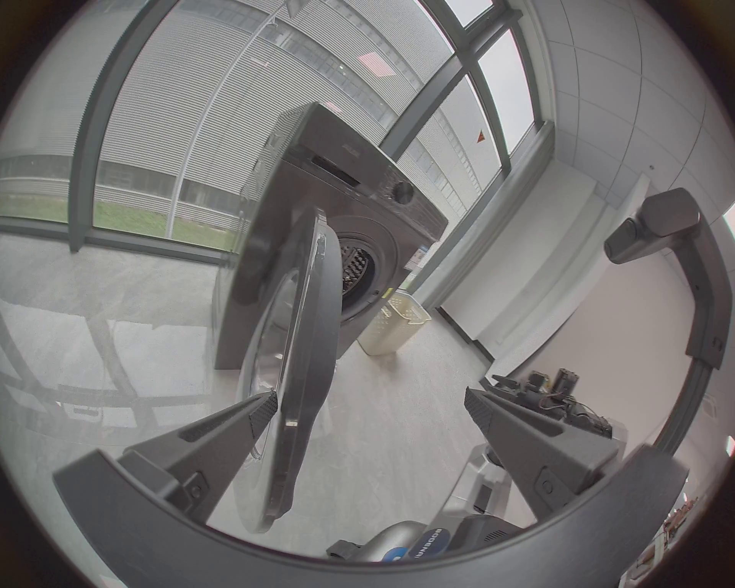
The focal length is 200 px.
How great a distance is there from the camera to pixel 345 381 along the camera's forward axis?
0.915m

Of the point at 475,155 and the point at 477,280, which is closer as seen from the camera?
the point at 475,155

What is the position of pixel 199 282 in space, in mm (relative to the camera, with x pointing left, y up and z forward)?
(832, 54, 801)

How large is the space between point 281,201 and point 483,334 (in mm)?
3027

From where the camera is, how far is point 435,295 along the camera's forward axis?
7.833 feet

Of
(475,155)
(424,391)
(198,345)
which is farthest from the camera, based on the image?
(475,155)

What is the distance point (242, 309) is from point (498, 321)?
2984 millimetres

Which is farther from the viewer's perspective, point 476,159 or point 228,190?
point 476,159

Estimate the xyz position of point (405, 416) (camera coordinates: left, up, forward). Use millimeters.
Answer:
(-207, -656, 936)

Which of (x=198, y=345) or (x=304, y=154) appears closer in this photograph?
(x=304, y=154)

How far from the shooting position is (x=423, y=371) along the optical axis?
4.527 feet

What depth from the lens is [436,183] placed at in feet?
4.866

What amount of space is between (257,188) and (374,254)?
35.9cm

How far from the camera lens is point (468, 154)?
1.418 metres

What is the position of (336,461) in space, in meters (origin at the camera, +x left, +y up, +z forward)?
(0.109, -0.609, 0.575)

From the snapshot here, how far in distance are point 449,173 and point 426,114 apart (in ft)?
2.269

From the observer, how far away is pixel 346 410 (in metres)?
0.783

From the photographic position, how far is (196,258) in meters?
0.878

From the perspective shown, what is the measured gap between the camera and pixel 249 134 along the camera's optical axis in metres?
0.692

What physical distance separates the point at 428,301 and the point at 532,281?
1.487m

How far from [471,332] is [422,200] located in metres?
2.547

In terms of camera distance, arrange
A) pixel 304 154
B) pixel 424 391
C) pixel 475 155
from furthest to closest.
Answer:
1. pixel 475 155
2. pixel 424 391
3. pixel 304 154

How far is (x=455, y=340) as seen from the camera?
2337mm
